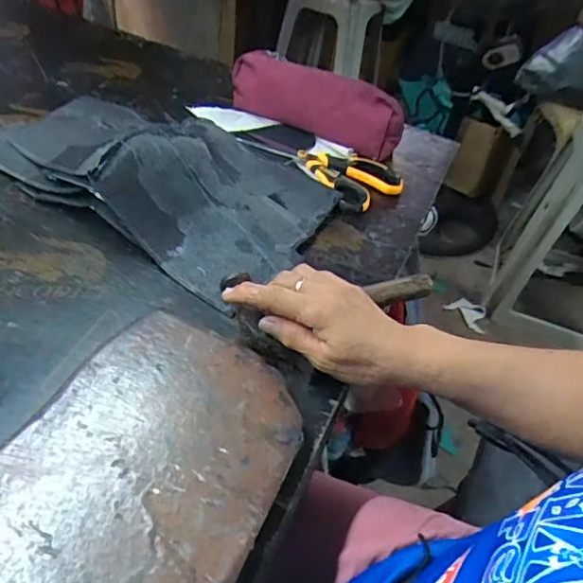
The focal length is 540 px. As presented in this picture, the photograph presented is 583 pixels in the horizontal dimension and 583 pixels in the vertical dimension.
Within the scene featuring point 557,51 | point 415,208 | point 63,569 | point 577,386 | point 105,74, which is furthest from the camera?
point 557,51

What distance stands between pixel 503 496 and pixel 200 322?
39.0 centimetres

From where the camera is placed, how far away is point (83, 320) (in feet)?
1.520

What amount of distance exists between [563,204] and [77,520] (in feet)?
3.864

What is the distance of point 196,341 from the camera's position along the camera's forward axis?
1.442 feet

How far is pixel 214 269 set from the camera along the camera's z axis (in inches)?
19.91

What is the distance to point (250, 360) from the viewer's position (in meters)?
0.428

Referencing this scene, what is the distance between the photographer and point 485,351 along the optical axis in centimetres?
42.5

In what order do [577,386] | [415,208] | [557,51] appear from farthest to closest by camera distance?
[557,51]
[415,208]
[577,386]

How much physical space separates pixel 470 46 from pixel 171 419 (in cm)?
168.0

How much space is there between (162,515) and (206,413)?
76 mm

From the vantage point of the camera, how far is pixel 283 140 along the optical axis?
2.173ft

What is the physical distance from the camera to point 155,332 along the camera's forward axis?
0.441m

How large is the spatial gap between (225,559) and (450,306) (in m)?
1.277

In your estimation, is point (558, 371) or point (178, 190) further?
point (178, 190)

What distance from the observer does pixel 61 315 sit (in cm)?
46.6

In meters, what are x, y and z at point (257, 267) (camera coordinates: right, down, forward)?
(-0.031, -0.023, 0.508)

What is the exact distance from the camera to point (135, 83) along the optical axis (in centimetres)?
75.7

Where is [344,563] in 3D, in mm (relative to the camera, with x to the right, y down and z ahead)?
(40, 206, 413)

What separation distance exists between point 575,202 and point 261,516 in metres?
1.106

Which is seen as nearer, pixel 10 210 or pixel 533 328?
pixel 10 210

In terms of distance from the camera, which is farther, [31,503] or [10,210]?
[10,210]

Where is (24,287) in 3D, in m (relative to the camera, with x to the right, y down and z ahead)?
(-0.235, -0.004, 0.479)
